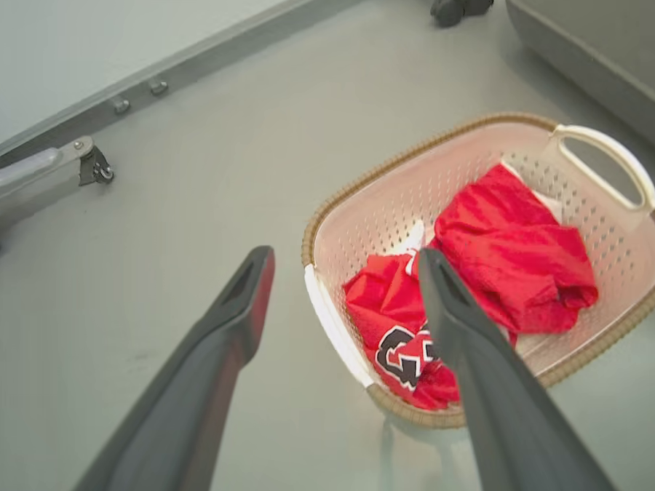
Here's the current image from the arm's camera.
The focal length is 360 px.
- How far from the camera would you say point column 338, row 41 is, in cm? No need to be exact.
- The depth of point column 338, row 41 is 72 cm.
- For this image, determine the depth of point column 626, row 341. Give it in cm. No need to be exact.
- Point column 626, row 341 is at a depth of 38 cm.
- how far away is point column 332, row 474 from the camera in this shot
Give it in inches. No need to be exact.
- From the lens, point column 332, row 474 is about 15 in away.
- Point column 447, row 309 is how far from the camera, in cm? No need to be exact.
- Along the camera's viewing axis, point column 447, row 309 is 8 cm out.
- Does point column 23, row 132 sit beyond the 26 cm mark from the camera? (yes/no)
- Yes
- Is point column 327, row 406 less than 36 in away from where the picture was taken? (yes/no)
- Yes
